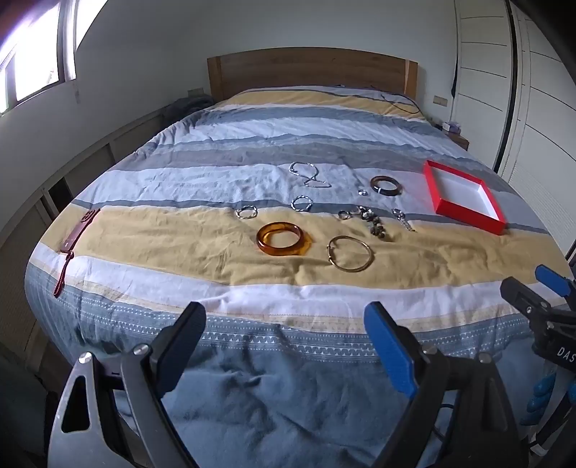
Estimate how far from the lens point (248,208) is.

Point (248,208) has a depth from the camera of 0.42 m.

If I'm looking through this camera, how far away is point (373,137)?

The camera sees point (373,137) at a depth of 0.73 m.

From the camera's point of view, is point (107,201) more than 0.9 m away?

No.

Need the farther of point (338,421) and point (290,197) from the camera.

Of the two, point (338,421) and point (290,197), the farther is point (290,197).

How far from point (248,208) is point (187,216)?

The real-world distance between point (187,216) and point (248,208) is approximately 0.12 m.

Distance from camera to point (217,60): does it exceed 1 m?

Yes.

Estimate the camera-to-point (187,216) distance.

Looking through the camera, point (187,216) is about 0.40 m away.

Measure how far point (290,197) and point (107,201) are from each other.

From point (290,197) to point (107,201) it is 0.51 m.

